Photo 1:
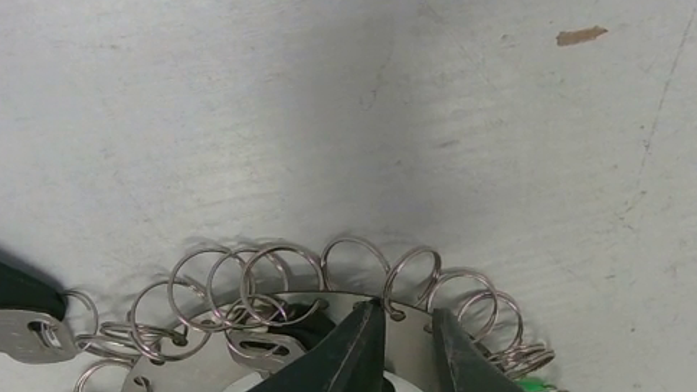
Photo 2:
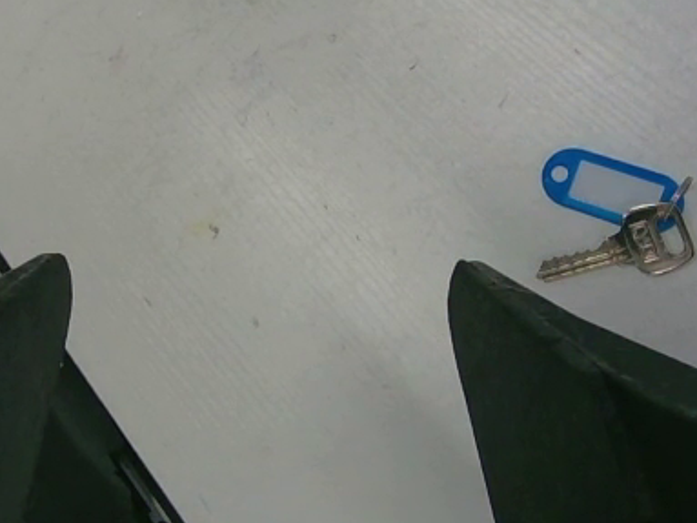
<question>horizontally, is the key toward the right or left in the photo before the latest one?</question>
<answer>left</answer>
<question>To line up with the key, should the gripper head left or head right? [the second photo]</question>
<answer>right</answer>
